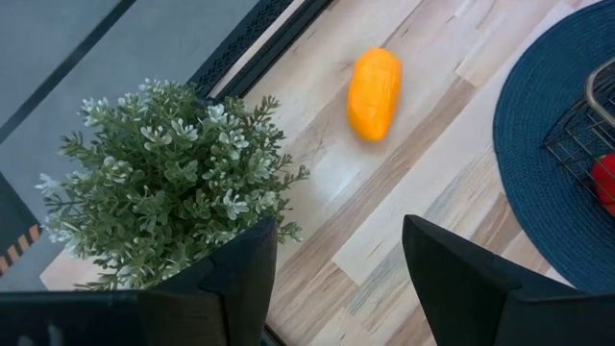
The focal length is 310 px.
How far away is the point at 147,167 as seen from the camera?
8.13 inches

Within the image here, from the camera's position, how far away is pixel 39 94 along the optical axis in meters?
1.576

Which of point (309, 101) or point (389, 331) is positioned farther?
point (309, 101)

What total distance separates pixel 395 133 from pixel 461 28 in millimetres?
162

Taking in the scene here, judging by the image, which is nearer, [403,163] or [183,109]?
[183,109]

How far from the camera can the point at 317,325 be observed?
0.353 meters

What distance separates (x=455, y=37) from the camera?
0.390m

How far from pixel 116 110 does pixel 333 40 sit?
301 millimetres

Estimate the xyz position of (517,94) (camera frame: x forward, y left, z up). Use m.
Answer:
(0.364, -0.244, 0.096)

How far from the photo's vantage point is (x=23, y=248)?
56.26 inches

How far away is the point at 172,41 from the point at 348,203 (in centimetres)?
149.6

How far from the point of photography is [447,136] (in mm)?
369

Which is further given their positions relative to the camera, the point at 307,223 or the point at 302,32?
the point at 302,32

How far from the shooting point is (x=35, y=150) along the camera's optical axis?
1.516m

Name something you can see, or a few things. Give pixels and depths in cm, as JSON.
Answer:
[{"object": "orange pepper", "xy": [376, 93], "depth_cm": 34.1}]

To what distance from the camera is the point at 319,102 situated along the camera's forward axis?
40.2 cm

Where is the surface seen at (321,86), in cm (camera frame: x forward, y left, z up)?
(40.6, -1.4, 11.6)

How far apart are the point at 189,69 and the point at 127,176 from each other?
1.419 meters
